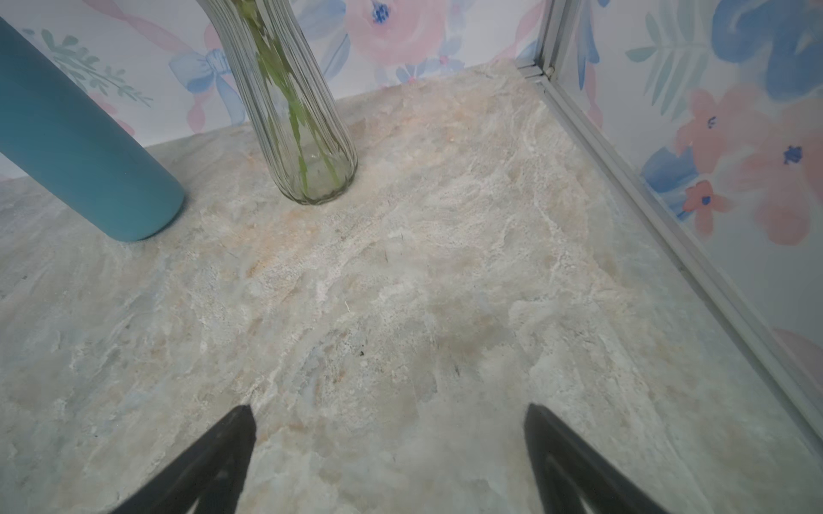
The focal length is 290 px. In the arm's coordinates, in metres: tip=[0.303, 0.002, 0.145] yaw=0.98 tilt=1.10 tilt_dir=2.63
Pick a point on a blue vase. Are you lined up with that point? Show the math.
Blue vase: pixel (61, 138)
Going straight down, the gripper lands at: (417, 451)
Error right in the picture ≈ -0.305 m
Error up in the picture ≈ 0.228 m
Picture right, in the arm's axes = (cos(yaw), sin(yaw)) = (cos(0.98), sin(0.98)) = (0.557, 0.830)
Picture up, in the arm's axes = (-sin(yaw), cos(yaw)) = (-0.830, 0.557)
Move = error right × picture right + error up × picture up = -0.305 × (0.557, 0.830) + 0.228 × (-0.830, 0.557) = (-0.359, -0.126) m
Target = tip + move = (0.303, 0.002) + (-0.359, -0.126) = (-0.056, -0.124) m
Length of the move = √((-0.359)² + (-0.126)²) = 0.380 m
Lined up (within 0.02 m)? 0.380 ≥ 0.02, so no
